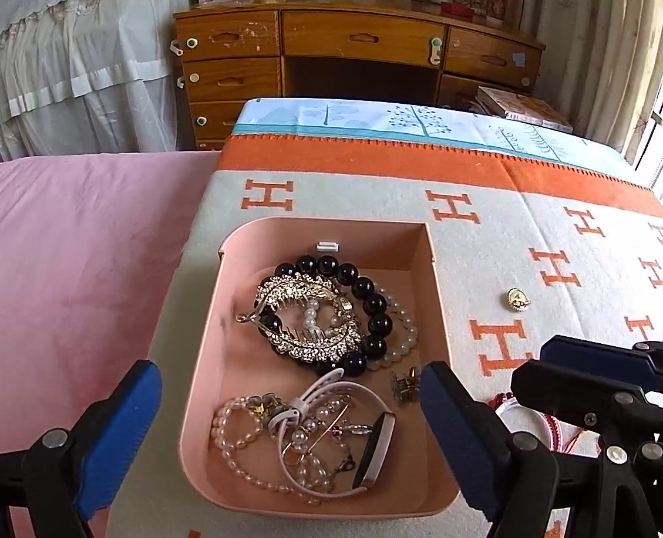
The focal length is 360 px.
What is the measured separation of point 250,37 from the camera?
3.005 feet

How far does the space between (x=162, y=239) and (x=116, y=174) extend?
0.221 meters

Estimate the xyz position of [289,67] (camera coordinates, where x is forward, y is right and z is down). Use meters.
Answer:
(1.043, -0.121, -0.659)

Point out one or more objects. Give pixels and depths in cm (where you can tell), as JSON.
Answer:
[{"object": "gold filigree hair comb", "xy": [306, 318], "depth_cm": 23.0}, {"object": "white band", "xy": [324, 388]}, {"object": "pearl strand", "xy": [230, 435]}]

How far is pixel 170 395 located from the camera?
19.6 cm

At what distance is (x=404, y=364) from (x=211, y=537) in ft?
0.502

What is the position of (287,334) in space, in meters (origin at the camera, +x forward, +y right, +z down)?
(0.208, -0.025, 0.038)

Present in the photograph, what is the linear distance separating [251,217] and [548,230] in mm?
291

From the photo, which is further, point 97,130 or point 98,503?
point 97,130

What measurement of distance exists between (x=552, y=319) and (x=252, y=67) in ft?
3.582

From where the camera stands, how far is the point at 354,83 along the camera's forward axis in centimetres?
116.6

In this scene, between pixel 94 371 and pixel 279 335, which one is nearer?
pixel 279 335

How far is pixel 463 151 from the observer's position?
400 millimetres

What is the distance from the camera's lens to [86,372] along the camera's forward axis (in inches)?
12.64

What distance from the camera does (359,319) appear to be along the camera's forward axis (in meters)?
0.234

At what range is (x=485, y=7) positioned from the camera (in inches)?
39.24

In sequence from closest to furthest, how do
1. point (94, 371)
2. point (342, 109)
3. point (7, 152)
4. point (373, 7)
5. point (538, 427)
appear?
point (538, 427) → point (94, 371) → point (342, 109) → point (373, 7) → point (7, 152)

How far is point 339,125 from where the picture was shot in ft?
1.397
